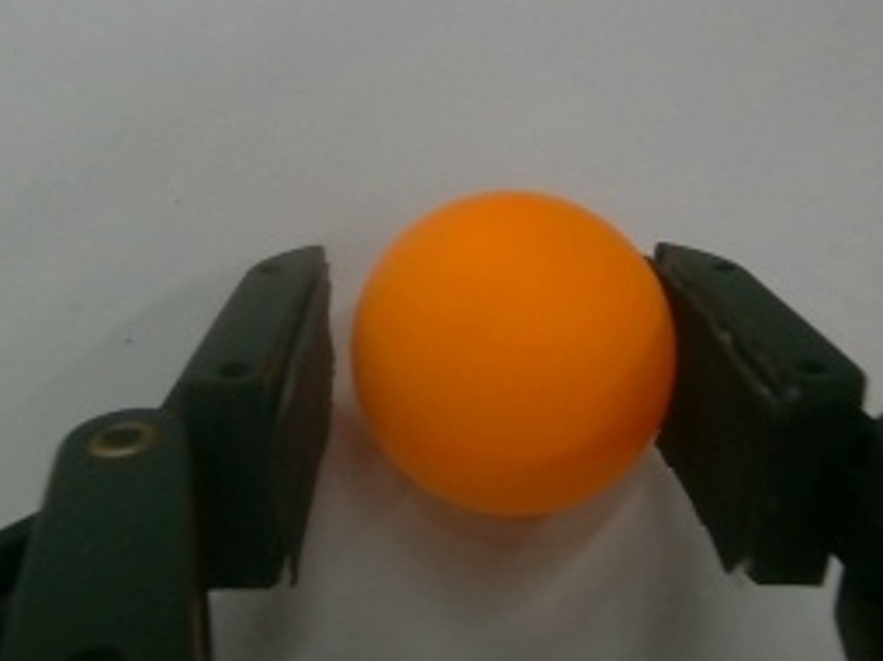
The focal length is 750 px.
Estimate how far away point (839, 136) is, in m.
0.153
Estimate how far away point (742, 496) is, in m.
0.071
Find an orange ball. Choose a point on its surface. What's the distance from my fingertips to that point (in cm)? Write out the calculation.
Where the fingertips would meet: pixel (480, 309), depth ≈ 11.4 cm
Orange ball: pixel (514, 333), depth ≈ 6.9 cm
Forward = object depth - fingertip depth = 6.9 - 11.4 = -4.5 cm
Right of the fingertips ≈ -0.1 cm
Down from the fingertips ≈ -0.1 cm
Straight-line distance = √(forward² + right² + down²) = √((-4.5)² + (-0.1)² + (-0.1)²) = 4.5 cm
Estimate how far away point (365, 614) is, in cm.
9.5
